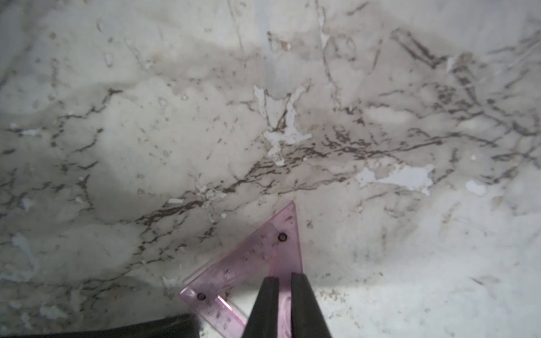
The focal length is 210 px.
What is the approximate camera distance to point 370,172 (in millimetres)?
85

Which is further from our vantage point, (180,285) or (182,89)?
(180,285)

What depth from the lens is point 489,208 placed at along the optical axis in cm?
8.7

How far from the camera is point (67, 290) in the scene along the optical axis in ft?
0.341

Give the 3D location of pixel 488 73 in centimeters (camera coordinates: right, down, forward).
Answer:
(8.2, -3.3, 7.5)

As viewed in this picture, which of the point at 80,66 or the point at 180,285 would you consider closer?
the point at 80,66

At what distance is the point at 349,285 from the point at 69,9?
0.152m

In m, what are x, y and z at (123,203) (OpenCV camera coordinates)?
(-0.063, 0.014, 0.093)

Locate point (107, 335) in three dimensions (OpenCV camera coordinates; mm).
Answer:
(-61, 59, 81)

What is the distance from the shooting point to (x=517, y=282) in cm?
9.5

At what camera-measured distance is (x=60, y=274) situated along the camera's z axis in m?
0.102

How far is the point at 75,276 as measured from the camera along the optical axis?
0.102m

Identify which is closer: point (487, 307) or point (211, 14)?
point (211, 14)

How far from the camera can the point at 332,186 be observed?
0.287 ft

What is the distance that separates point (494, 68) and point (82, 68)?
0.154 metres

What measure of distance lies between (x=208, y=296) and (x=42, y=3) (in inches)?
4.90

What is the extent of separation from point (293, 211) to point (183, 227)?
0.049 meters

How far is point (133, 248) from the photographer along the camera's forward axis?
97 millimetres

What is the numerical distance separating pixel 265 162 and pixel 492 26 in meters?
0.094

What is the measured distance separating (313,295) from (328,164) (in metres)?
0.048

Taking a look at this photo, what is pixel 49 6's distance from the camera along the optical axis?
7.6cm
